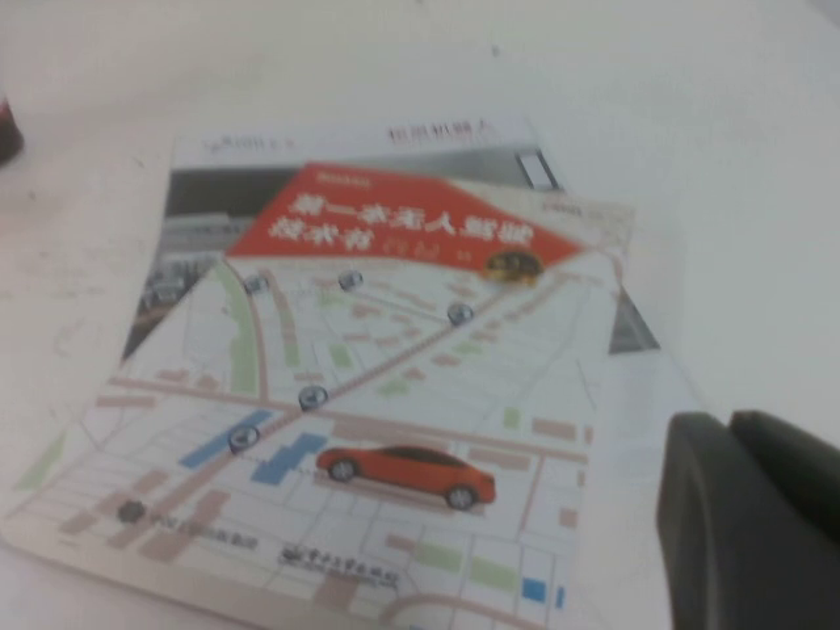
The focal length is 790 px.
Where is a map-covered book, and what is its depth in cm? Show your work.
Position in the image: (345, 439)
Opposite edges: (126, 361), (592, 441)
Apparent size = √((592 − 126)² + (441 − 361)²) = 473 px
Real size ≈ 18.6 cm
Distance = focal length × real size / apparent size = 790 × 18.6 / 473 = 31.1 cm
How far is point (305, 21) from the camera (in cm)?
64.4
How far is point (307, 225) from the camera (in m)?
0.392
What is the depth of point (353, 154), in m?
0.465
